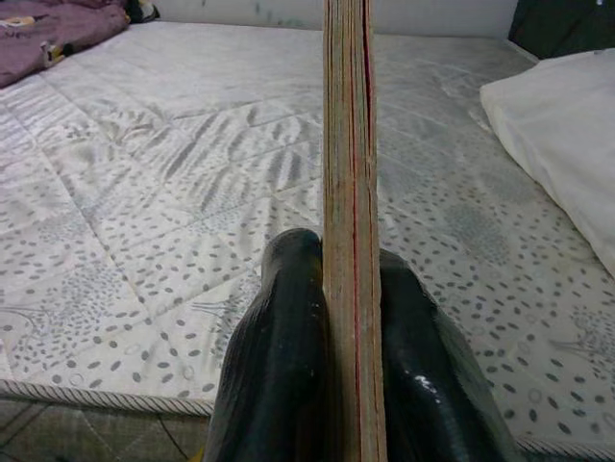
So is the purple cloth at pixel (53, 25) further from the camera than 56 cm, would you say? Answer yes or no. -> yes
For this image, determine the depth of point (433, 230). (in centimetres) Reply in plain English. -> Approximately 43.2 cm.
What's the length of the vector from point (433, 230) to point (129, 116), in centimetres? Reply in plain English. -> I get 53.3 cm.
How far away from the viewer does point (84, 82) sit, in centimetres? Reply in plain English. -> 80.2 cm.
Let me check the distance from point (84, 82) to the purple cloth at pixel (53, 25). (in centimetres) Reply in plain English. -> ~44.2 cm
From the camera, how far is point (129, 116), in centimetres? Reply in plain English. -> About 65.9 cm from the camera.
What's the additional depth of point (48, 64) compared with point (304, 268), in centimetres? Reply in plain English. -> 80.5 cm behind.
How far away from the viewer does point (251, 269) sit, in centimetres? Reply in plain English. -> I'd say 36.9 cm.
